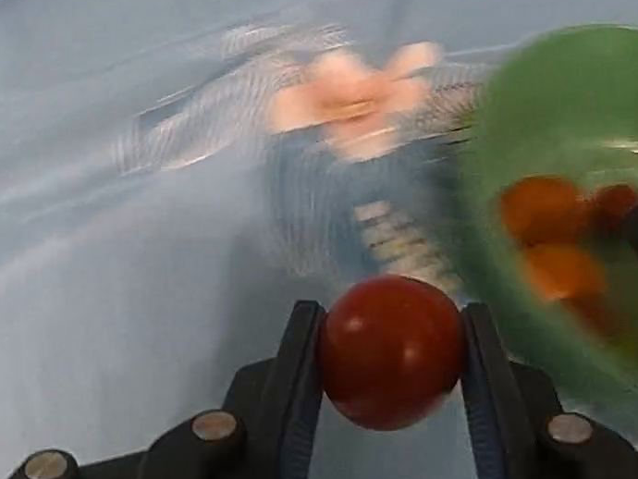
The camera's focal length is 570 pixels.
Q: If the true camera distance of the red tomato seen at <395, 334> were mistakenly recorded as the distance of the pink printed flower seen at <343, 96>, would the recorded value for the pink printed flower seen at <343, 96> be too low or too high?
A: too low
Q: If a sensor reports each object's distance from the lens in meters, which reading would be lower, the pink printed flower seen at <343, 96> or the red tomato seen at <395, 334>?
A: the red tomato
